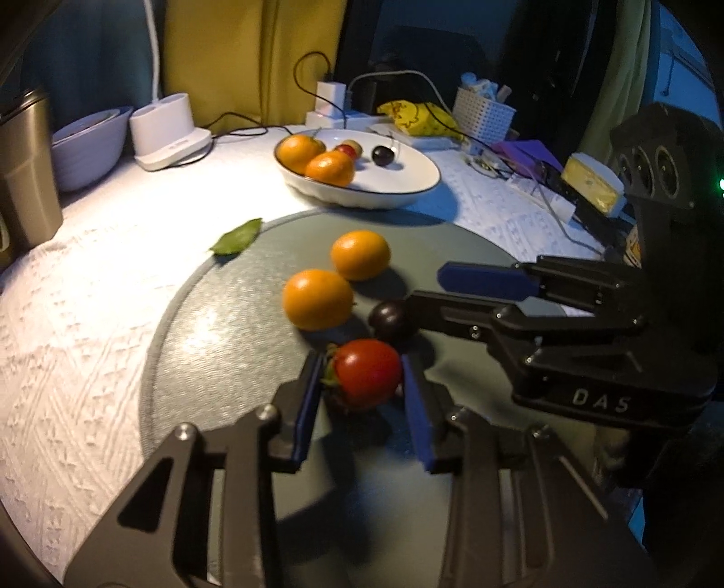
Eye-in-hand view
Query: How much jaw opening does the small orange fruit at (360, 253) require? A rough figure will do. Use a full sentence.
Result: A gripper closing on the small orange fruit at (360, 253) needs an opening of about 4 cm.
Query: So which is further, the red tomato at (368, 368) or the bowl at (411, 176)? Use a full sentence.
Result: Comparing the bowl at (411, 176) and the red tomato at (368, 368), the more distant object is the bowl.
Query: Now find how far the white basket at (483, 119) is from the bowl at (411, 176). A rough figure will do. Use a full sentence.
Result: The actual distance between the bowl at (411, 176) and the white basket at (483, 119) is close to 29 cm.
